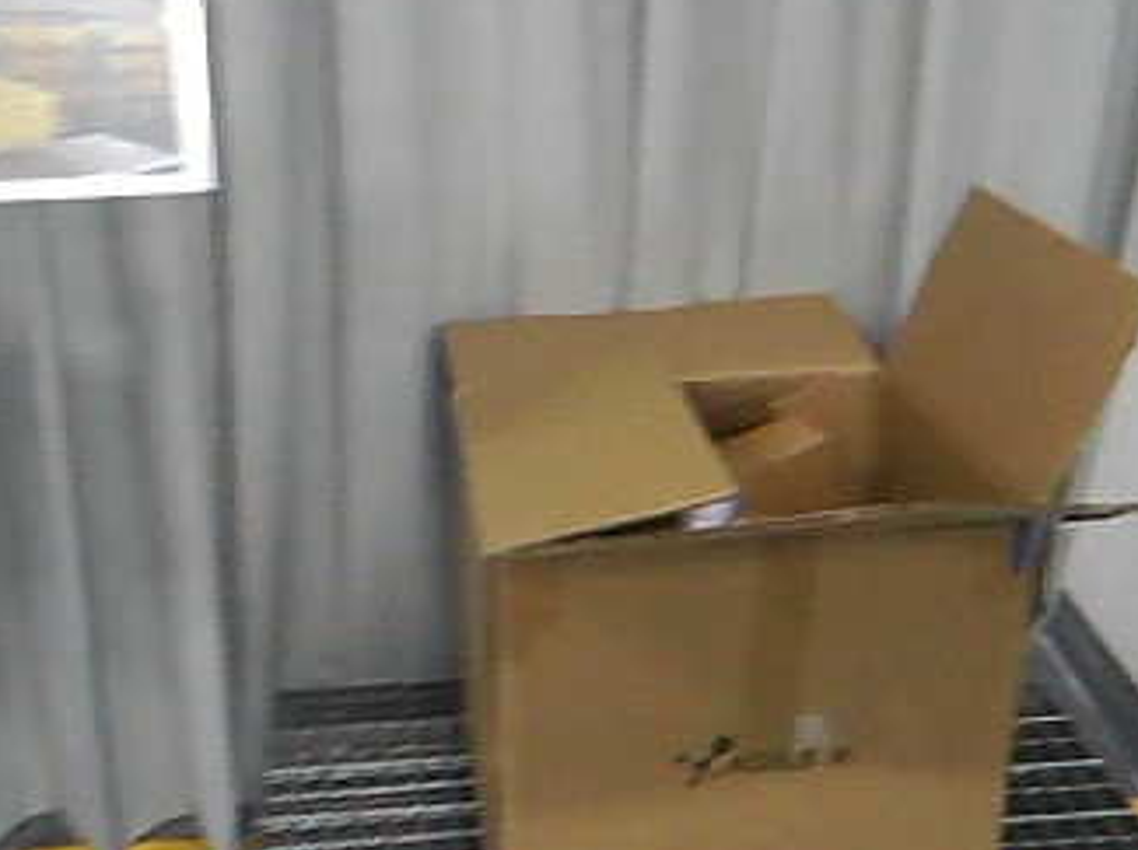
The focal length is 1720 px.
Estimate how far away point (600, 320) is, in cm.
208.3
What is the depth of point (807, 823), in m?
1.641
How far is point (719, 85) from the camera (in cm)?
198.5
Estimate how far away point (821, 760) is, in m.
1.627
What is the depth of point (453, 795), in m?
2.047
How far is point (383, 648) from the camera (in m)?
2.349
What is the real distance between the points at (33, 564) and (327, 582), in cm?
37.5
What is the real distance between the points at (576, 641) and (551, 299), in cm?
68.1
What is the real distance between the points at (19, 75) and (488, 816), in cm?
92.5
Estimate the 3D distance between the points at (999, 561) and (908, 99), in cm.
71.0
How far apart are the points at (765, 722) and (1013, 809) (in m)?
0.280
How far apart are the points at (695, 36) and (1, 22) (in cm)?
81.6
